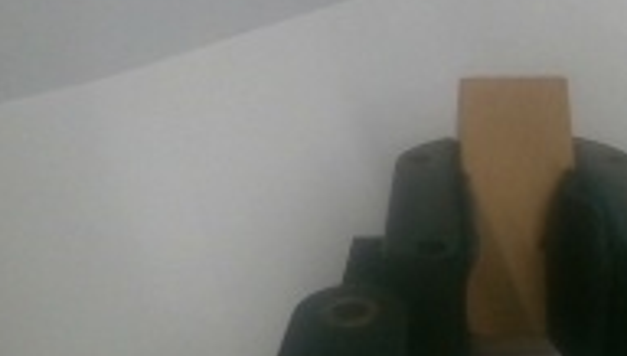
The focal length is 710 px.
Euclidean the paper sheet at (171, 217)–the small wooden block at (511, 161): 55 millimetres
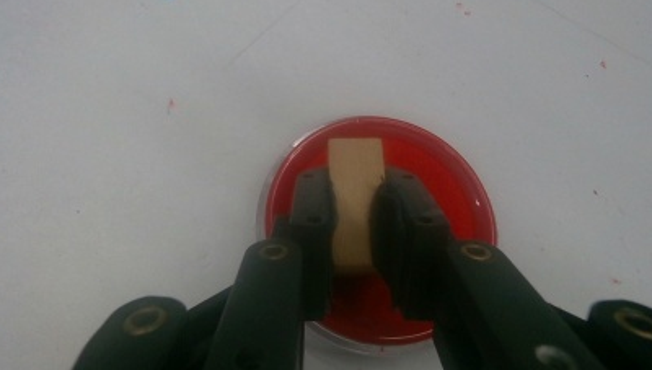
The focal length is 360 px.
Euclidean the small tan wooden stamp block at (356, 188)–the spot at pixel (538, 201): 89 millimetres
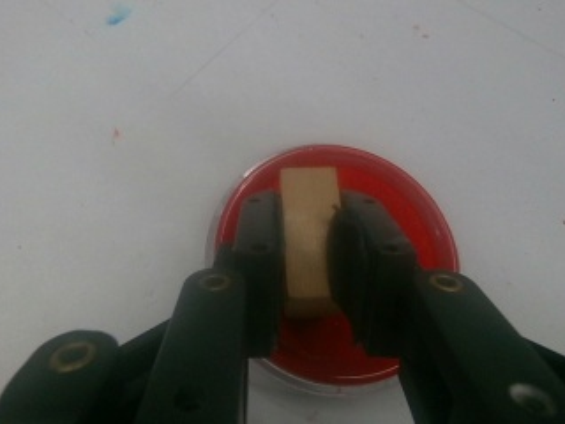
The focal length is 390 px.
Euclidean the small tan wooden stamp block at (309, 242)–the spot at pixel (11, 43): 152 millimetres
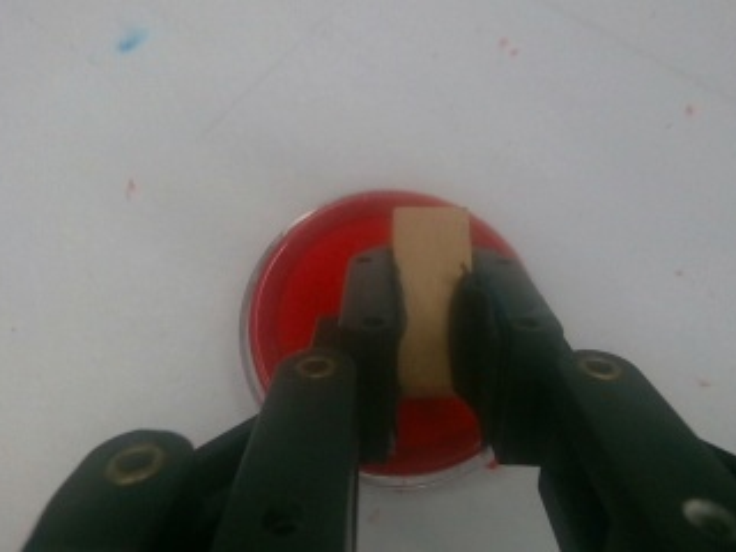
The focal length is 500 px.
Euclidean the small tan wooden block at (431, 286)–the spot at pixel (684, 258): 112 millimetres
